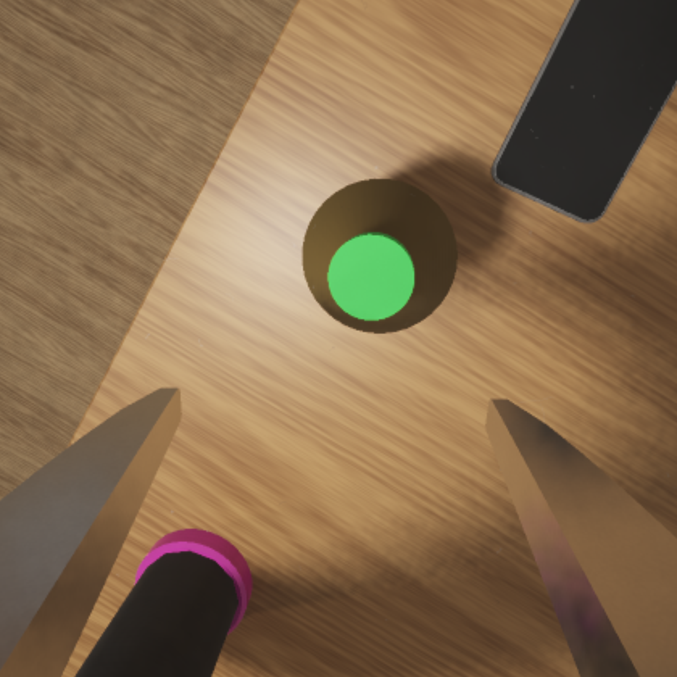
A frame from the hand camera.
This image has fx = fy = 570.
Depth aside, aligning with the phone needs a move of 0.162 m right and 0.098 m up.
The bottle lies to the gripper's right.
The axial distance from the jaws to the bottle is 0.045 m.
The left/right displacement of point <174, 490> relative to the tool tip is 0.129 m left.
